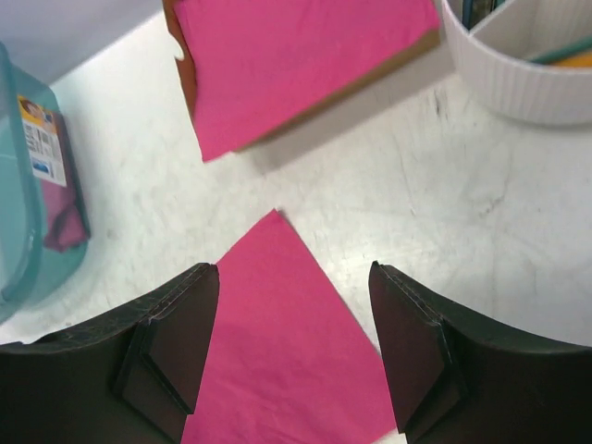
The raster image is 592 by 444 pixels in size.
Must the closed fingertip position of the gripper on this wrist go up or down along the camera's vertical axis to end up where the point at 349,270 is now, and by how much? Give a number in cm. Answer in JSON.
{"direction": "down", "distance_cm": 2.2}

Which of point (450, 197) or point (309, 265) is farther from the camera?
point (309, 265)

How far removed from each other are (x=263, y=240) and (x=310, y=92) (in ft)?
0.46

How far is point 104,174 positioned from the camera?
458 millimetres

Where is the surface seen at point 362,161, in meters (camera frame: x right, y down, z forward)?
(0.057, -0.050, 0.307)

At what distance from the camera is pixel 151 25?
1.492 feet

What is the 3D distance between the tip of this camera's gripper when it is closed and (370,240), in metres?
0.16

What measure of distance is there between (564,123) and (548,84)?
6.3 cm

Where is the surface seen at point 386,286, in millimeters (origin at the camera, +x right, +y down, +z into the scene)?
(31, 22, 124)

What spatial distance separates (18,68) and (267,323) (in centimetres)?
46.4

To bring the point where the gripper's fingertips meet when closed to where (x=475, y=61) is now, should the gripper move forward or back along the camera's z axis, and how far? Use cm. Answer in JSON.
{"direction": "forward", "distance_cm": 5.5}

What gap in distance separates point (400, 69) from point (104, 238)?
37.8 cm

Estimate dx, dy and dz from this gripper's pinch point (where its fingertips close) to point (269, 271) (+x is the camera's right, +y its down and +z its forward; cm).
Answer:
(-1.9, 2.7, 18.3)

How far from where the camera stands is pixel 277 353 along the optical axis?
0.32 meters

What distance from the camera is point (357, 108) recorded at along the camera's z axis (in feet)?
1.03

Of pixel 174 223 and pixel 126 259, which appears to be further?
pixel 126 259

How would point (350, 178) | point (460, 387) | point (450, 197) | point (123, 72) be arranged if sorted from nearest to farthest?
point (460, 387)
point (450, 197)
point (350, 178)
point (123, 72)

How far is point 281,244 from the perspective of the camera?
331 mm

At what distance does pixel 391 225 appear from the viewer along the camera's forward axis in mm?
289

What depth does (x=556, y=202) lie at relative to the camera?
242 mm

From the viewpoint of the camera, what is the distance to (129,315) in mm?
88

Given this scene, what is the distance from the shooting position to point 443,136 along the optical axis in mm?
280

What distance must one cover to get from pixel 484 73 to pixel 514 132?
0.07 meters

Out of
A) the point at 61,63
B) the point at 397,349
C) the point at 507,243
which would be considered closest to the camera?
the point at 397,349

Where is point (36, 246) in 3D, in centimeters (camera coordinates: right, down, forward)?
(-26.5, 2.7, 37.1)

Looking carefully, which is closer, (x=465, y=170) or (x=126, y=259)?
(x=465, y=170)

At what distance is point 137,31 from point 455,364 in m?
0.53
